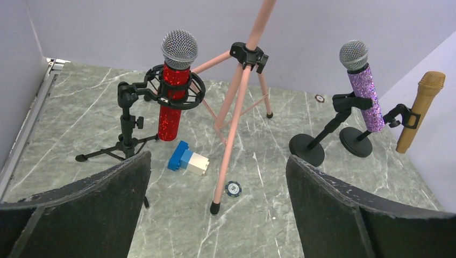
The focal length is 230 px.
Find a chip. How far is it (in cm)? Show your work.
Position in the image: (233, 189)
Endpoints: (229, 181), (237, 196)
Apparent span = √((237 - 229)² + (196 - 181)²) = 17 px
True span ≈ 3.9 cm
Distance = focal length × true span / apparent span = 230 × 3.9 / 17 = 52.8 cm
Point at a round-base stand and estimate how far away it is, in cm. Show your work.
Position in the image: (360, 148)
Endpoints: (342, 129), (368, 155)
Apparent span = √((368 - 342)² + (155 - 129)²) = 37 px
True span ≈ 11.3 cm
Distance = focal length × true span / apparent span = 230 × 11.3 / 37 = 70.2 cm
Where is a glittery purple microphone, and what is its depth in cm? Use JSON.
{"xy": [354, 50], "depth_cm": 43.3}
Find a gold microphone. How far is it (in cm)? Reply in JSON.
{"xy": [433, 80], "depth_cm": 55.3}
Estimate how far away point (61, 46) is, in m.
0.603
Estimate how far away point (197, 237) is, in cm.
45.7
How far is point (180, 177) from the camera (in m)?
0.524
